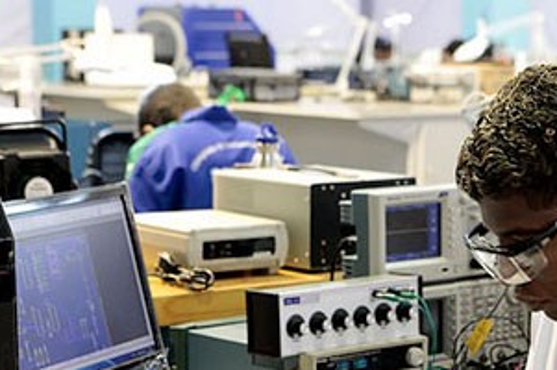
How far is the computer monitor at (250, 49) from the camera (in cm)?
908.6
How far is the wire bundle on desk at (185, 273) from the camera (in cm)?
357.7
